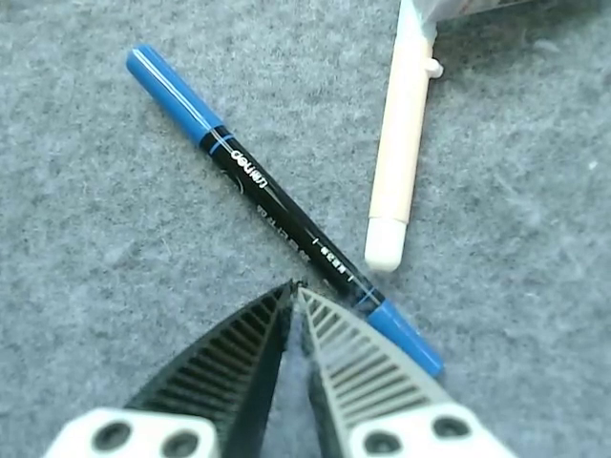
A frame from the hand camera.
Out of the surface at (402, 390) and the blue pen located at (278, 204), which is closer in?

Going with the surface at (402, 390).

Depth estimate for the surface at (218, 343), please. I need it in cm. Round it.

It's about 10cm away.

Under 20cm from the camera, the surface at (166, 71)?

Yes

Tell me how far it is between the surface at (40, 401) and the blue pen located at (278, 204). I need it in cm. Round it.

Looks like 10cm.

Distance of the surface at (361, 154) from the lens in cm? Round it.

About 14cm from the camera.

Measure the straight-line distance from the surface at (218, 343) to the surface at (455, 396). I need it in cm. Round it.

Just about 7cm.

What's the depth of the surface at (455, 396) in this frame in cm? Round it.

Depth: 13cm.

How far away from the viewer does the surface at (40, 401) sit in cm? Round it.

15cm.

